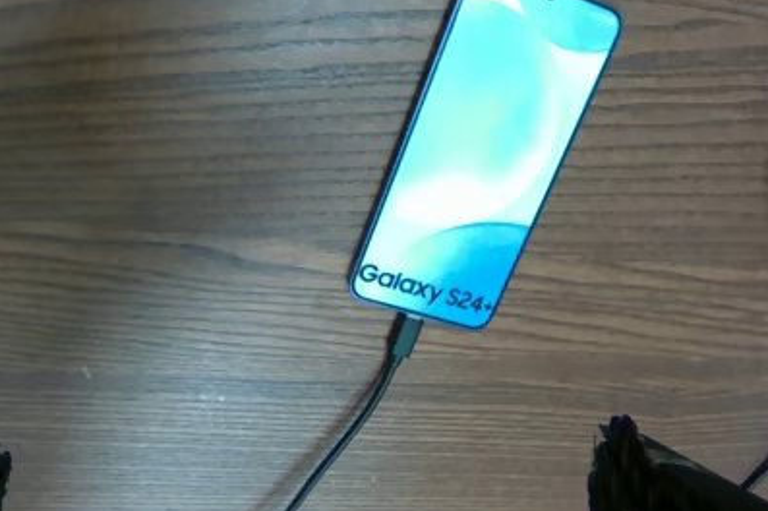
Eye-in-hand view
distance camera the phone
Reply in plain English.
Estimated at 28.6 centimeters.
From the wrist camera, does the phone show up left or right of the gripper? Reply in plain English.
Right, judging by the image.
